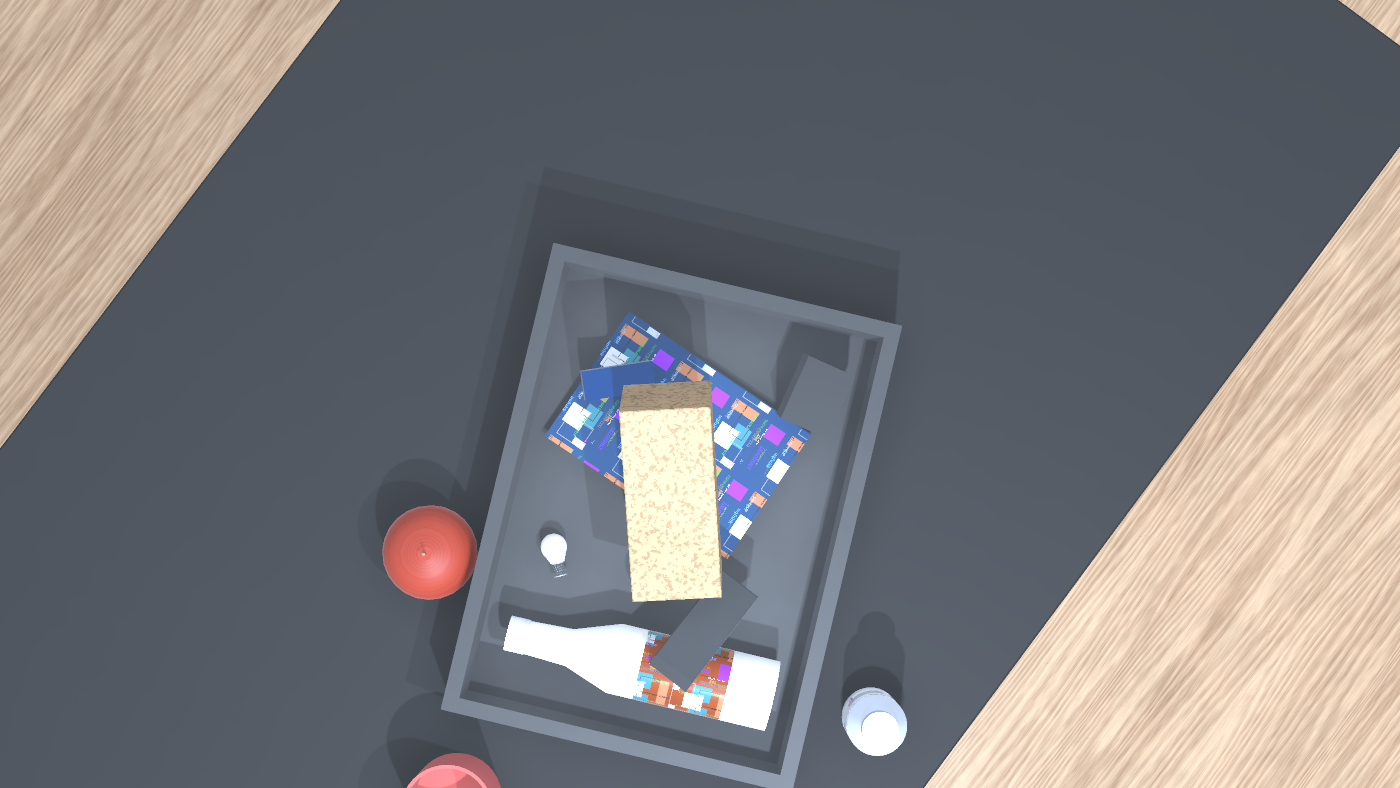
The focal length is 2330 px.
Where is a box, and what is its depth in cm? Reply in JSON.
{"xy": [671, 491], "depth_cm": 186.1}
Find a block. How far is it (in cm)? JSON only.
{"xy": [702, 633], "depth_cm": 193.0}
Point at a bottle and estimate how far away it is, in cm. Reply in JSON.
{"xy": [633, 676], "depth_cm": 194.9}
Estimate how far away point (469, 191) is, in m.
2.02
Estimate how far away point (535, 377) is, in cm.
194.4
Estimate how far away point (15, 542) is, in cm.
201.4
